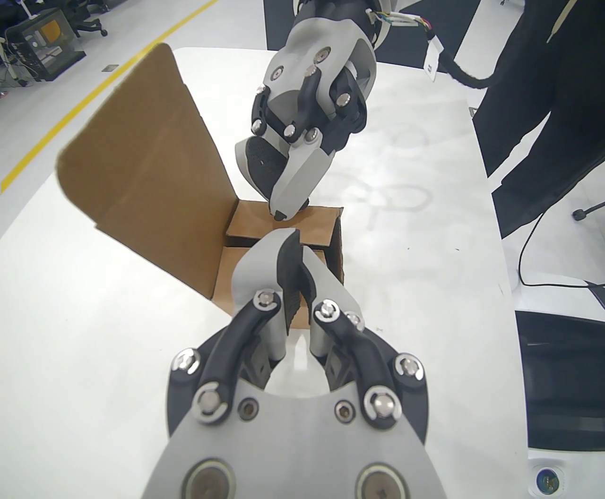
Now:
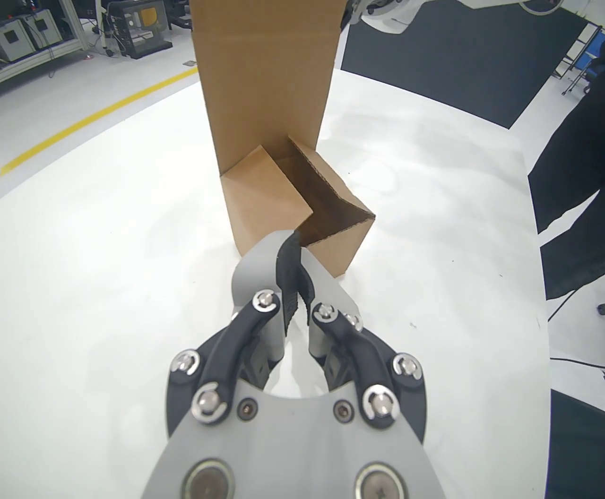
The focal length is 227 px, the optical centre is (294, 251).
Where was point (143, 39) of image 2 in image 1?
[53, 57]
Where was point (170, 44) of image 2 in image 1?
[83, 53]
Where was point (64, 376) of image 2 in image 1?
[72, 472]
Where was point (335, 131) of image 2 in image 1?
hidden
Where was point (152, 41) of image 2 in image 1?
[63, 56]
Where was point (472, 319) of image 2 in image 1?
[436, 306]
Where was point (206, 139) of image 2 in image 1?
hidden
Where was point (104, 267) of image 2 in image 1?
[70, 358]
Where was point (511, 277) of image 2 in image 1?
[469, 247]
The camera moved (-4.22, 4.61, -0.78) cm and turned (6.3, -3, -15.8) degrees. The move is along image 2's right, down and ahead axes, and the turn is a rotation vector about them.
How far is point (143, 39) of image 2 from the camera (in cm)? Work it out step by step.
Same point in image 1: (53, 57)
Lens distortion: too large to triangulate
Depth by eye ≈ 196.2 cm
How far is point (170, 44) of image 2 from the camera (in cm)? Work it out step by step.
Same point in image 1: (83, 53)
Lens distortion: too large to triangulate
Depth by eye ≈ 216.9 cm
